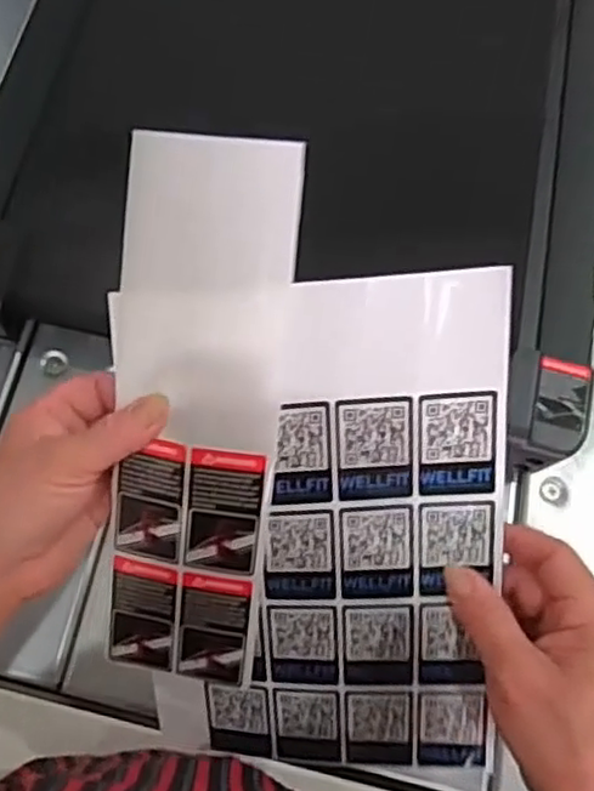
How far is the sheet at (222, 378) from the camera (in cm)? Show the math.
Opposite edges: (218, 136), (155, 668)
Real size ≈ 24.8 cm
Size in pixels = sqrt((218 - 155)^2 + (668 - 136)^2) = 536 px
Focal length ≈ 780 px
Distance from the camera = focal length * real size / size in pixels = 780 * 24.8 / 536 = 36.1 cm
